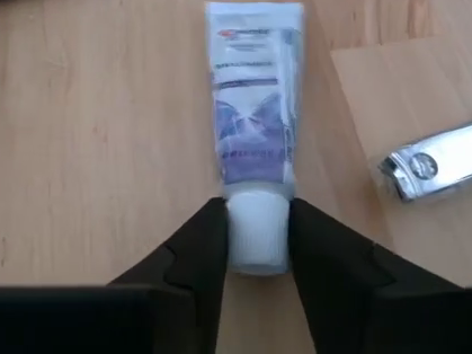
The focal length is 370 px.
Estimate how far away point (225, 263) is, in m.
0.099
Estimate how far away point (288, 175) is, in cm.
9.8
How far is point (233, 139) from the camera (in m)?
0.101
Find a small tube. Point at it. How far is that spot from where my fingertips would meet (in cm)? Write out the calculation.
Where the fingertips would meet: pixel (258, 218), depth ~ 11.0 cm
Small tube: pixel (256, 31), depth ~ 11.8 cm
Forward = object depth - fingertip depth = 11.8 - 11.0 = 0.8 cm
Right of the fingertips ~ 0.0 cm
Down from the fingertips ~ -5.9 cm
Straight-line distance = sqrt(forward**2 + right**2 + down**2) = sqrt(0.8**2 + 0.0**2 + (-5.9)**2) = 6.0 cm
